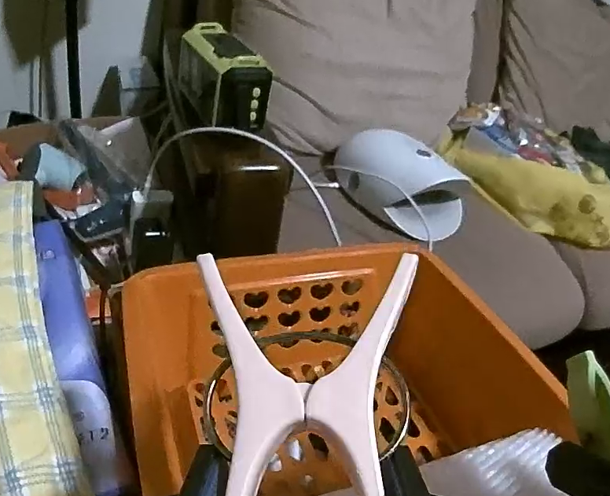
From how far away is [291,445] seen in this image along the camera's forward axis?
0.295m

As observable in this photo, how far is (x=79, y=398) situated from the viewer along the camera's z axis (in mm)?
232

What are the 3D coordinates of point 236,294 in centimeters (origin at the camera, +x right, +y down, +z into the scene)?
(-4.9, 3.3, 34.4)

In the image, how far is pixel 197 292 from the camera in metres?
0.335

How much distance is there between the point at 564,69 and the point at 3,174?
4.164 ft

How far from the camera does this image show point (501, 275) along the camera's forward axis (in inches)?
27.74

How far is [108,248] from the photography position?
58.1cm

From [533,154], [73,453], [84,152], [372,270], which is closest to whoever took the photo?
[73,453]

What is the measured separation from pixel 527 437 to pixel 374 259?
18.7cm

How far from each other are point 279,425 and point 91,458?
0.155 meters

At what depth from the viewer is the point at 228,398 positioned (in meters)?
0.336

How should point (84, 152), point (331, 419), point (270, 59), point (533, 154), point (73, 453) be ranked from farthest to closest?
1. point (533, 154)
2. point (270, 59)
3. point (84, 152)
4. point (73, 453)
5. point (331, 419)

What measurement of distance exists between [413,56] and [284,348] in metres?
0.731

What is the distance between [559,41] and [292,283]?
1136 mm

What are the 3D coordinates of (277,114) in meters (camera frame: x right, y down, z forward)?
(-0.045, -0.227, 0.798)

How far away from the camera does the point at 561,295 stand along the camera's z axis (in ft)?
2.440

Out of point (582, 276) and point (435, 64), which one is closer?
point (582, 276)

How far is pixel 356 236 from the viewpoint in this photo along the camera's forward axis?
679 mm

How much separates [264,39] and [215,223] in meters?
0.454

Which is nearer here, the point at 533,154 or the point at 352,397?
the point at 352,397

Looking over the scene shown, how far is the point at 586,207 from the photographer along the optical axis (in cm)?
78.8

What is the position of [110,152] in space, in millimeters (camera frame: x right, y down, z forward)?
(-288, -152, 680)

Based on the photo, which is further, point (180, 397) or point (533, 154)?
point (533, 154)
